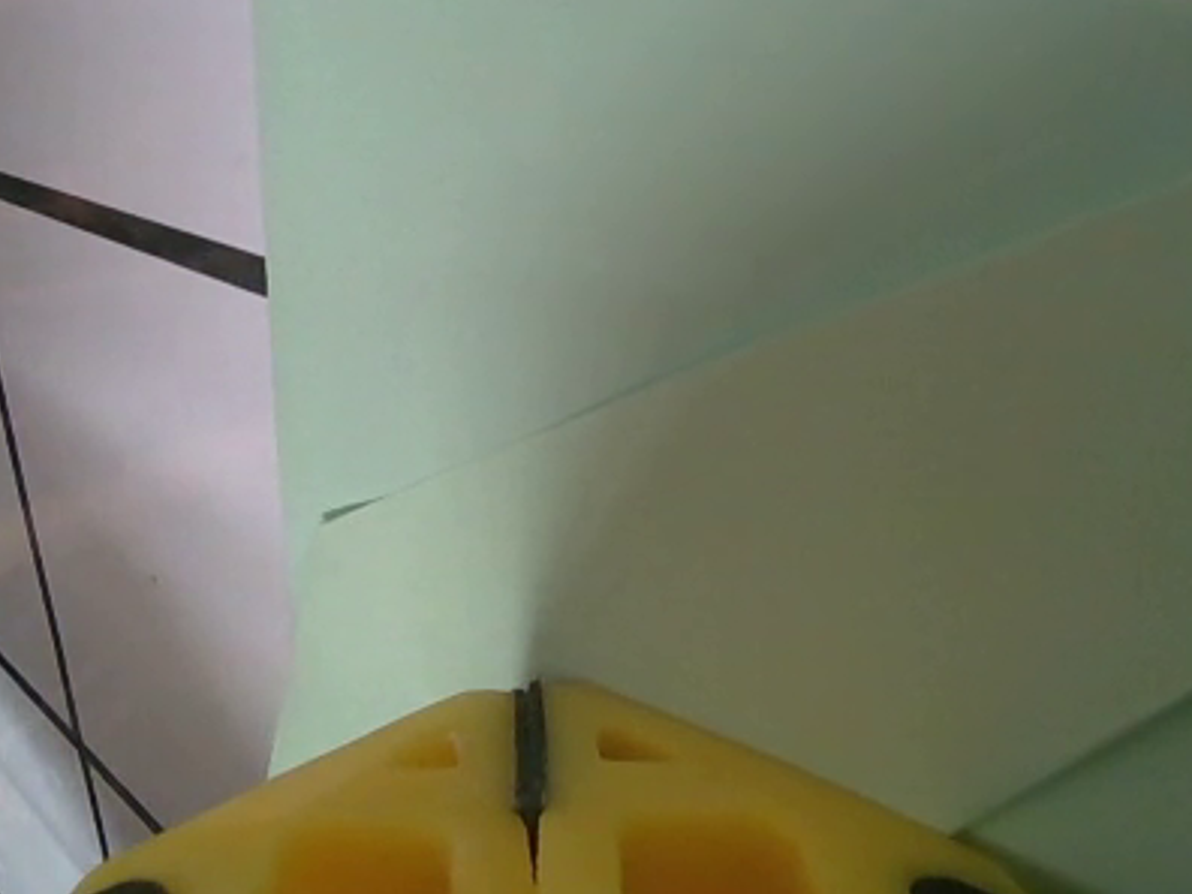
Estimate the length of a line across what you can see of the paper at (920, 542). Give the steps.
Actual size ≈ 2.8 cm
Edges: (836, 319), (1014, 789)
Apparent size = √((1014 − 836)² + (789 − 319)²) = 503 px
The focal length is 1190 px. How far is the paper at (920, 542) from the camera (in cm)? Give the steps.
Distance = focal length × actual size ÷ apparent size = 1190 × 2.8 ÷ 503 = 6.6 cm
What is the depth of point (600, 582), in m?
0.086
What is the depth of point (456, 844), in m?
0.068
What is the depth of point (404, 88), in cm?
8.6
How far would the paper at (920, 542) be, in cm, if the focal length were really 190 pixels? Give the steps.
Distance = focal length × actual size ÷ apparent size = 190 × 2.8 ÷ 503 = 1.1 cm
